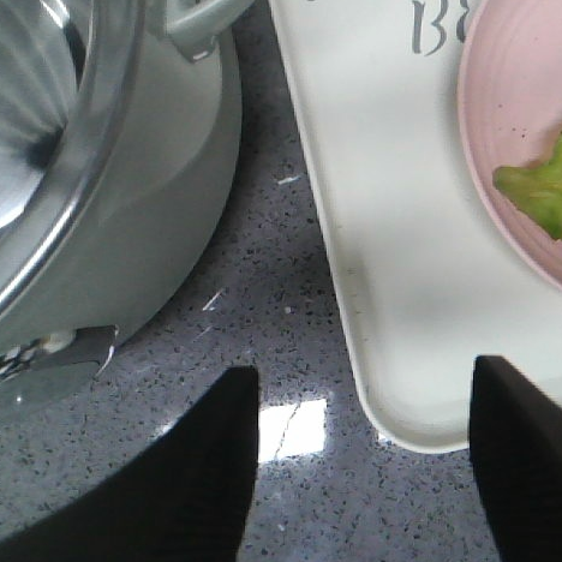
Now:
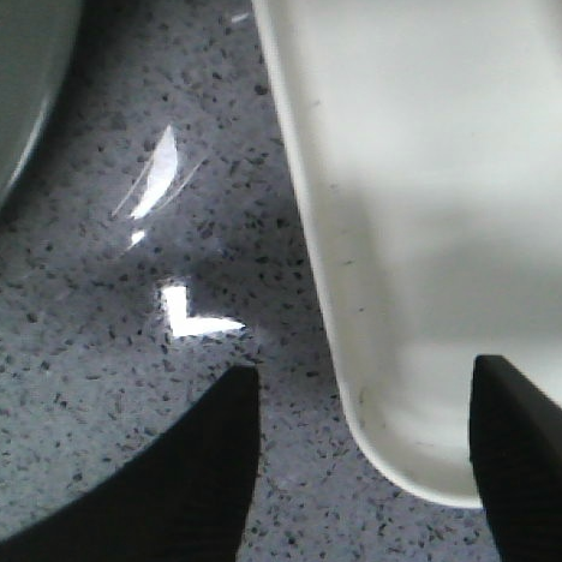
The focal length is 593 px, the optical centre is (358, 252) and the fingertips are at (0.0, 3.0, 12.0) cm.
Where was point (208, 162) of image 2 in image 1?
[281, 259]
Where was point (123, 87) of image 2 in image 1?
[237, 221]
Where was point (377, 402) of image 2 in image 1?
[377, 395]
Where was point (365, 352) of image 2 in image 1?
[369, 364]
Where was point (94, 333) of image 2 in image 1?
[212, 358]
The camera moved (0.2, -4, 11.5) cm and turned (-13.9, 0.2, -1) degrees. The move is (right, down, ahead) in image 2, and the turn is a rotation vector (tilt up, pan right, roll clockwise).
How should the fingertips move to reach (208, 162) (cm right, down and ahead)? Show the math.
In image 1: (281, 259)
Lens distortion: small
Corrected for the turn = (281, 259) rotated by (13.9, -0.2, 1) degrees = (278, 111)
Disparity in x = 278 - 208 = 70 px
Pixels from centre = 278 - 358 = -80 px
Depth = (focal length × move right - pixels from centre × move ahead) / disparity = (593 × 0.2 - (-80) × 11.5) / 70 = (118.6 - (-920)) / 70 = 1038.6 / 70 = 14.8 cm
Right of the camera = (x - centre x) × depth / focal length = (208 - 358) × 14.8 / 593 = -3.7 cm
Down from the camera = (y - centre y) × depth / focal length = (162 - 252) × 14.8 / 593 = -2.2 cm
Offset = (right, down, depth) - fingertips = (-3.7, -2.2, 14.8) - (0.0, 3.0, 12.0) = (-3.7, -5.2, 2.8) cm
Between the fingers? no
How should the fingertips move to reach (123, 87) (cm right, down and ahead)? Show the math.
In image 1: (237, 221)
Lens distortion: small
Corrected for the turn = (237, 221) rotated by (13.9, -0.2, 1) degrees = (231, 70)
Disparity in x = 231 - 123 = 108 px
Pixels from centre = 231 - 358 = -127 px
Depth = (focal length × move right - pixels from centre × move ahead) / disparity = (593 × 0.2 - (-127) × 11.5) / 108 = (118.6 - (-1460.5)) / 108 = 1579.1 / 108 = 14.6 cm
Right of the camera = (x - centre x) × depth / focal length = (123 - 358) × 14.6 / 593 = -5.8 cm
Down from the camera = (y - centre y) × depth / focal length = (87 - 252) × 14.6 / 593 = -4.1 cm
Offset = (right, down, depth) - fingertips = (-5.8, -4.1, 14.6) - (0.0, 3.0, 12.0) = (-5.8, -7.1, 2.6) cm
Between the fingers? no
